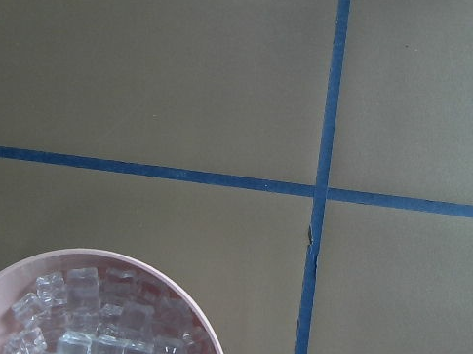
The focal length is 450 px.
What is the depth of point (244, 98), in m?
0.396
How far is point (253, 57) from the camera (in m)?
0.400
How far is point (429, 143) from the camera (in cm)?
38.0
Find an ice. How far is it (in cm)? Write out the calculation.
Pixel: (51, 285)
Edge pixels: (47, 275), (55, 305)
Size in the image = sqrt((55 - 47)**2 + (305 - 275)**2) = 31 px
True size ~ 2.4 cm
Depth = focal length * true size / size in the image = 450 * 2.4 / 31 = 34.8 cm
